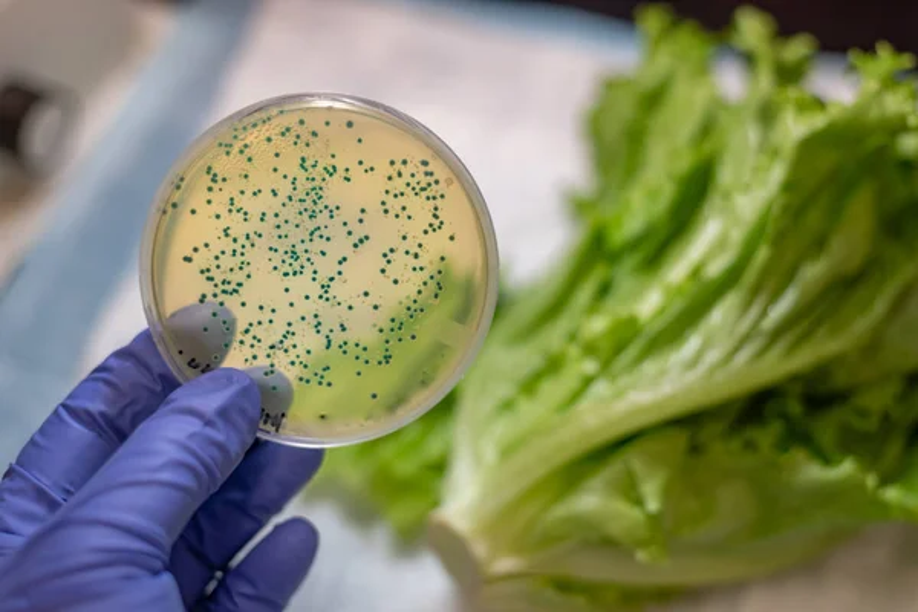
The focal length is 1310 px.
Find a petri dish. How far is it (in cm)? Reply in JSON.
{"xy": [322, 265], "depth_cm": 34.0}
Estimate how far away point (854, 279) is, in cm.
38.8
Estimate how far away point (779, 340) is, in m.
0.383
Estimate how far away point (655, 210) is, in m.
0.420
